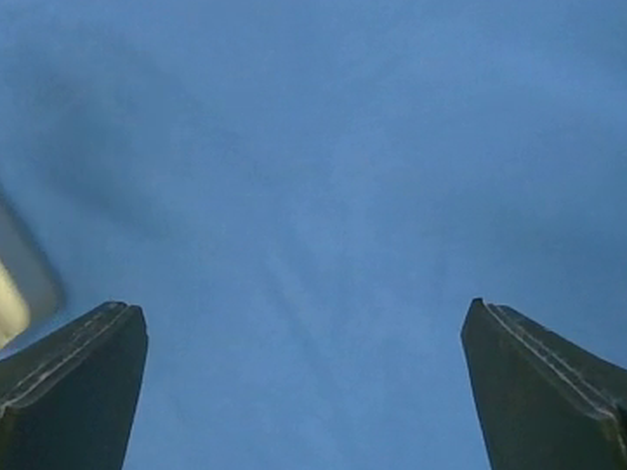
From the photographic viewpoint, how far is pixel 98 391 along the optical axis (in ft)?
0.388

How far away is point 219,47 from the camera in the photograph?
12.58 inches

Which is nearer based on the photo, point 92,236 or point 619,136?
point 619,136

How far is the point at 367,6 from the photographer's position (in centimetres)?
28.1

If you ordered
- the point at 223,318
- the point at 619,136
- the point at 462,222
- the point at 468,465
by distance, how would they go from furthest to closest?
1. the point at 223,318
2. the point at 468,465
3. the point at 462,222
4. the point at 619,136

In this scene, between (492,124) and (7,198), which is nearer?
(492,124)

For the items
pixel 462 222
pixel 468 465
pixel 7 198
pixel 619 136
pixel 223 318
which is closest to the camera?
pixel 619 136

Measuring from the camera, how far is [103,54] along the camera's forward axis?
1.159 feet

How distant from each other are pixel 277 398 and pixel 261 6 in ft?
0.658

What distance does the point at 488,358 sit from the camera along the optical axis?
0.438 feet

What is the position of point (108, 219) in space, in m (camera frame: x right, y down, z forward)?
(-0.116, -0.009, 0.387)

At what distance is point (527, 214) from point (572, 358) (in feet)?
0.590

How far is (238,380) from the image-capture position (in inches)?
14.85

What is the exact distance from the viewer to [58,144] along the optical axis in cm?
38.7

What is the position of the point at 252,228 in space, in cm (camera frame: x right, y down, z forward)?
(-3.0, -0.4, 34.3)

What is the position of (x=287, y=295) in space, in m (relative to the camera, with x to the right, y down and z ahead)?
(-0.013, 0.030, 0.344)

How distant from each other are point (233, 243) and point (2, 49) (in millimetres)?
180

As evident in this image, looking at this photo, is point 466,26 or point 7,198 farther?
point 7,198

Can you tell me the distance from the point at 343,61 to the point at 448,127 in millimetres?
54

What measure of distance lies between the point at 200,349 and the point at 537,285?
19.0 cm

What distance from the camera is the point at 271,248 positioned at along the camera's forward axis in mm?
340

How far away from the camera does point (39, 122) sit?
390 millimetres

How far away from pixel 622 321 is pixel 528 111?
0.299 ft
